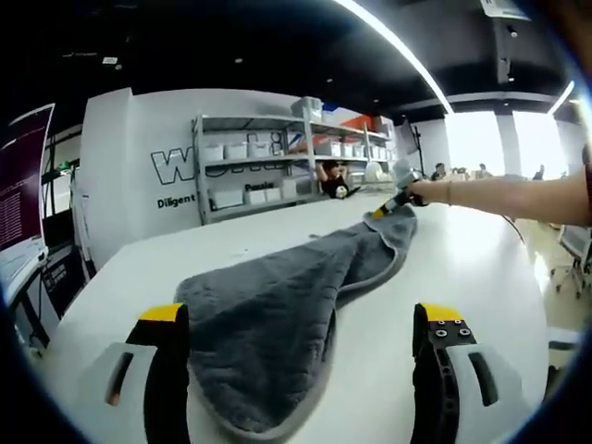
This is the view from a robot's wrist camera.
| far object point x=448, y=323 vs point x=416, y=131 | Point x=416, y=131 |
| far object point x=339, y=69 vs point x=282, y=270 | Point x=339, y=69 |
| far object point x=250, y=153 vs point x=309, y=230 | Point x=250, y=153 |
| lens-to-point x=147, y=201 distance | 1.9 metres |
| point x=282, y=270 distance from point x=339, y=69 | 3.5 metres |
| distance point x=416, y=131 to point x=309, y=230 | 2.2 metres |
